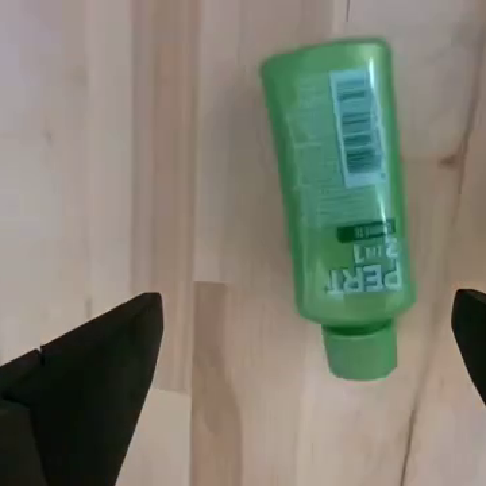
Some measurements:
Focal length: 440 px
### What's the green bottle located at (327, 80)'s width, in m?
The estimated width of the green bottle located at (327, 80) is 0.032m.

